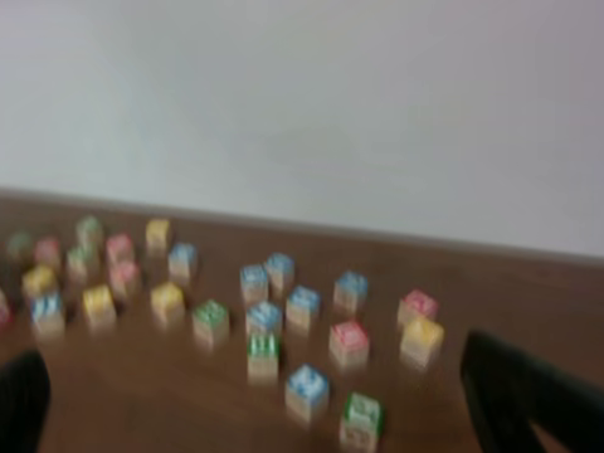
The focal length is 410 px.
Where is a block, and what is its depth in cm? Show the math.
Location: (363, 415)
Opposite edges: (341, 418), (381, 430)
Span in the image = √((381 − 341)² + (430 − 418)²) = 42 px
Physical span ≈ 3.3 cm
Distance from the camera = focal length × physical span / span in the image = 410 × 3.3 / 42 = 32.2 cm
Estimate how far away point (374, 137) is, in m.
0.56
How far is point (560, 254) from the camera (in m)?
0.57
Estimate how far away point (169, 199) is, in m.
0.72
